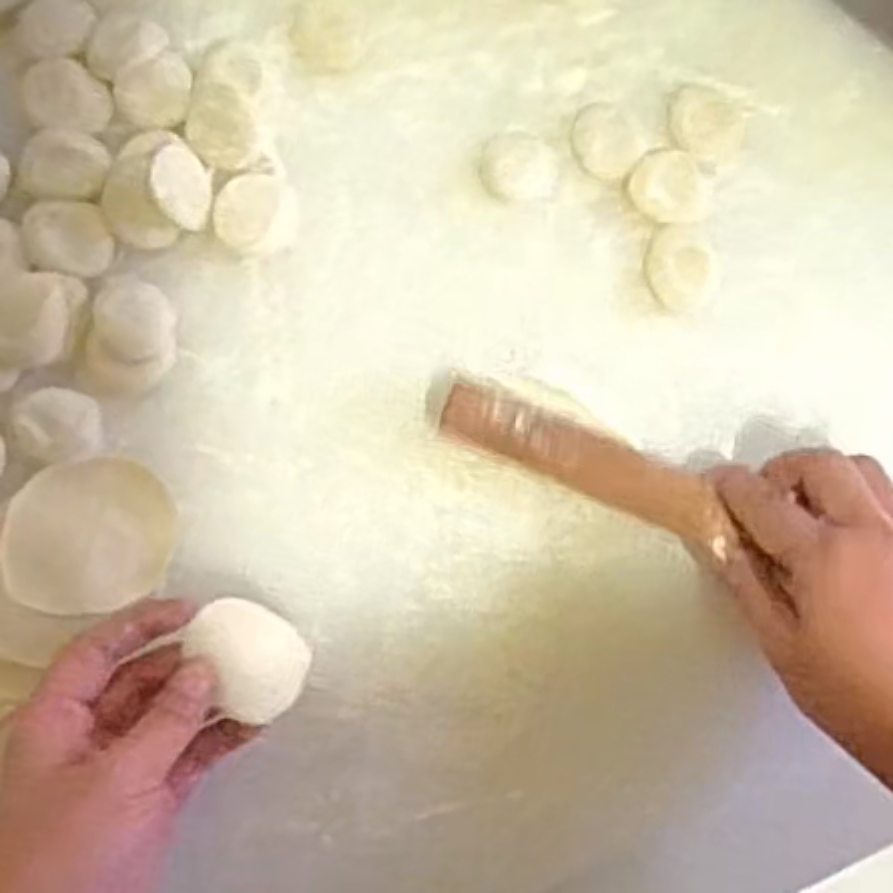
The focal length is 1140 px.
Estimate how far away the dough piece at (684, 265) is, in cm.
55.2
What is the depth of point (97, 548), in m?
0.525
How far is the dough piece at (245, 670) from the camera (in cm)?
48.9
